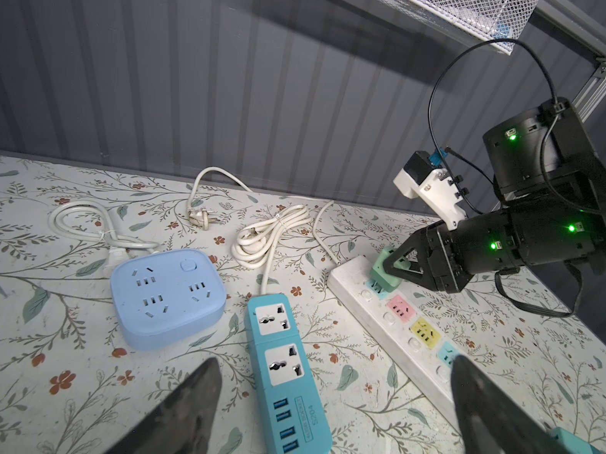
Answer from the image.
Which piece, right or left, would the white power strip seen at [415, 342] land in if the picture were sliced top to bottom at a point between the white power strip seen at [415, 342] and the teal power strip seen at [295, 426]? right
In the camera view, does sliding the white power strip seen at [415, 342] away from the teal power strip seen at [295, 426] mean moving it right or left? right
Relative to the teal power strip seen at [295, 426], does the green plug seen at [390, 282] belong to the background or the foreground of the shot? the background
